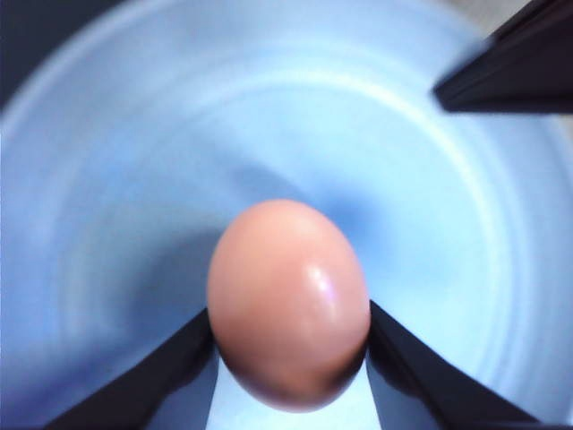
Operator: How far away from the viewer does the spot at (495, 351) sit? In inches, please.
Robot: about 6.2 in
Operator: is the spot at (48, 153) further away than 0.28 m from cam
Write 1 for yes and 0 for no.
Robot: 0
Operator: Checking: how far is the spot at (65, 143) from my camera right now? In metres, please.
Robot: about 0.140 m
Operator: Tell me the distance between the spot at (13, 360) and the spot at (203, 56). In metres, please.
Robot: about 0.121 m
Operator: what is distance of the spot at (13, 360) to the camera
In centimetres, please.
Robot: about 13.3 cm
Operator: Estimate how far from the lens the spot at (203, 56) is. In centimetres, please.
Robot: about 14.7 cm
